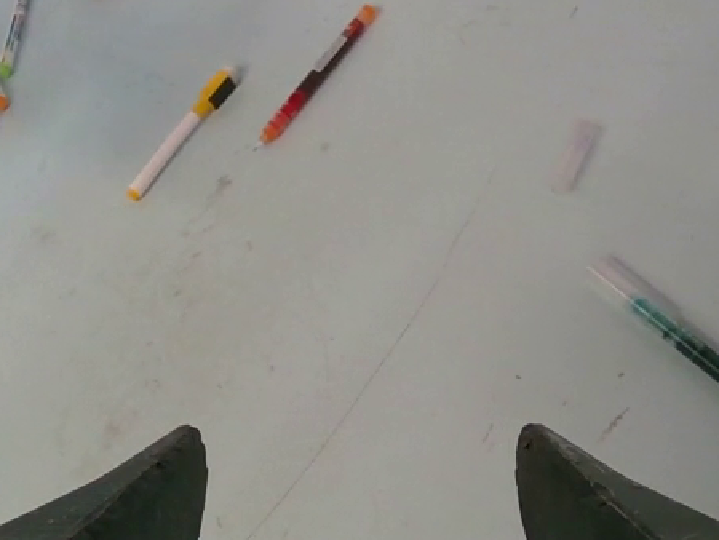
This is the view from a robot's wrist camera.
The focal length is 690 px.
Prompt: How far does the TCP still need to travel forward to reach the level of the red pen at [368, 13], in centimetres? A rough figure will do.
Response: 38 centimetres.

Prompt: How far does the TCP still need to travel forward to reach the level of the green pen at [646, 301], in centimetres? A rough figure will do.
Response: 14 centimetres.

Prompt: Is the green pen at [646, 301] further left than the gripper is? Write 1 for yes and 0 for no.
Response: 0

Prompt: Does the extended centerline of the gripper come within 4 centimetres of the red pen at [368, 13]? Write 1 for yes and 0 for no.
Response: 0

